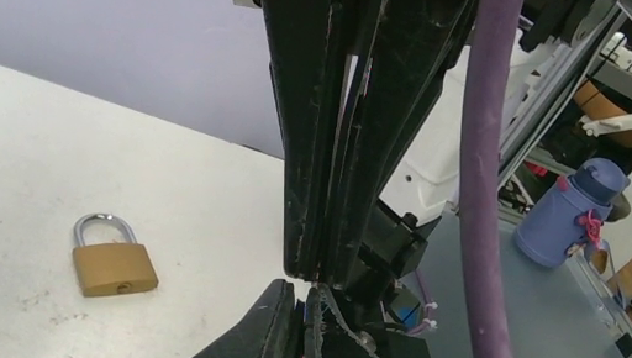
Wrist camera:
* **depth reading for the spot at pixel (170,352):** 17.9in
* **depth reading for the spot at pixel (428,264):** 29.3in
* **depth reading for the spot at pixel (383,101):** 5.0in
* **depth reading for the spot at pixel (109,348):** 17.0in
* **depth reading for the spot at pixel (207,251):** 22.7in
